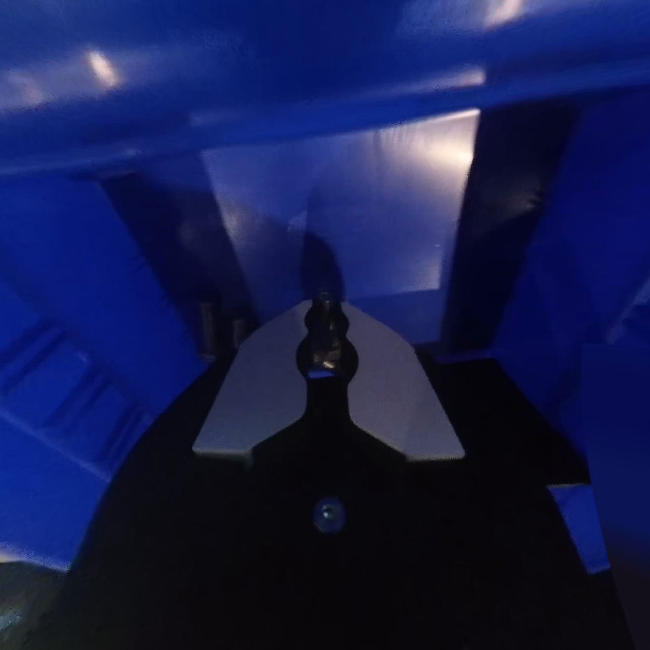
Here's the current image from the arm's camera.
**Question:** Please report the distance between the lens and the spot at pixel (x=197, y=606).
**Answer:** 4 centimeters

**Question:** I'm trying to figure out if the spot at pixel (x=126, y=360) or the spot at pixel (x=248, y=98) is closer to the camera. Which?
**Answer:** the spot at pixel (x=248, y=98)

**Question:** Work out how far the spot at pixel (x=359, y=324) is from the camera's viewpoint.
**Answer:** 11 centimeters

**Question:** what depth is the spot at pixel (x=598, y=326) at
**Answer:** 11 centimeters

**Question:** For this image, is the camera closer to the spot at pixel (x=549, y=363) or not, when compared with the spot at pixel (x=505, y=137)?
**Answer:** no

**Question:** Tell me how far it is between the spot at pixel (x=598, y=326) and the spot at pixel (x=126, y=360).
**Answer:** 19 centimeters

